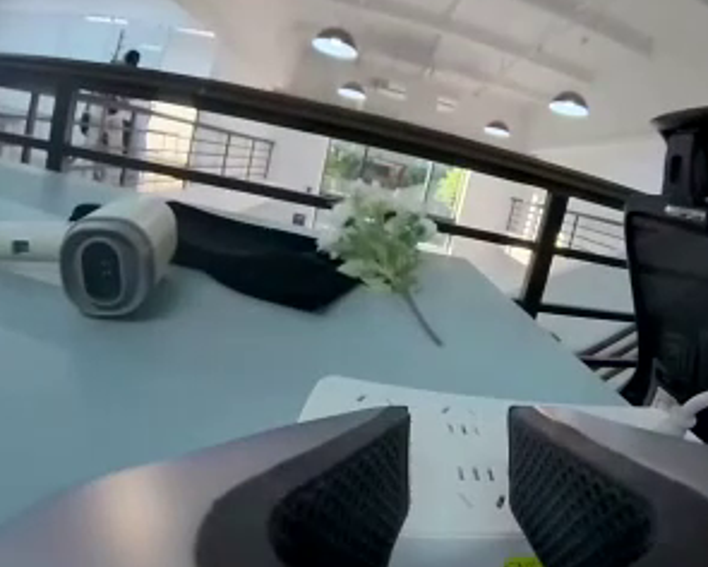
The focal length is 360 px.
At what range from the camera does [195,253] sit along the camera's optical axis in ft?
1.264

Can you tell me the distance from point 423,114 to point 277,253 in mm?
6344

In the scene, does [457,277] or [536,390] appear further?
[457,277]

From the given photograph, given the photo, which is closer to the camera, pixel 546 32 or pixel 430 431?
pixel 430 431

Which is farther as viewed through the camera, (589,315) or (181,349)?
(589,315)

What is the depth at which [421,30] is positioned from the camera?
4.533m

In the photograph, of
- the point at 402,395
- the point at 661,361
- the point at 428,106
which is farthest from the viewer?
the point at 428,106

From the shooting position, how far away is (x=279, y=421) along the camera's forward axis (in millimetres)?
200

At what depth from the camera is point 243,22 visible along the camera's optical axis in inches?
165.20

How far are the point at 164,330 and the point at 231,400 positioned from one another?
0.293 ft

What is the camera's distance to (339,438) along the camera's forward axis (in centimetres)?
9.9

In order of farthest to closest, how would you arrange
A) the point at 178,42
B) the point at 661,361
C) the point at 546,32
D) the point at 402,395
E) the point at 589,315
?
the point at 178,42 → the point at 546,32 → the point at 589,315 → the point at 661,361 → the point at 402,395

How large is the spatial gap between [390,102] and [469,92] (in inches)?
55.46

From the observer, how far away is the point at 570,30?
11.340 feet

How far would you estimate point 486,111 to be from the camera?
565.3 cm

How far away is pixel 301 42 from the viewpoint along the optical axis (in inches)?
215.13

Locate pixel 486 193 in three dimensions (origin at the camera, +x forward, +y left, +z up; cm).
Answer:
(553.4, -212.4, 147.0)

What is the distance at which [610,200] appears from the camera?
85.0cm

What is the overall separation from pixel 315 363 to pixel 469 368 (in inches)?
4.78

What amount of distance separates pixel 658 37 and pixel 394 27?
149.47 inches

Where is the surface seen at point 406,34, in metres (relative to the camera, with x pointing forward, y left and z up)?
(4.721, -0.619, 3.751)

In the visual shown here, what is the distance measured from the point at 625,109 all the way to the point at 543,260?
196.14 inches

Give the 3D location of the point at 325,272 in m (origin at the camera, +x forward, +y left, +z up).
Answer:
(0.401, 0.031, 0.011)
